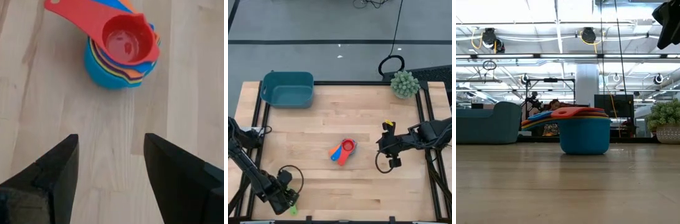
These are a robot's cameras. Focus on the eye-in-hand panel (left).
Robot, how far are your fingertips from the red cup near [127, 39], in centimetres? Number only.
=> 18.1
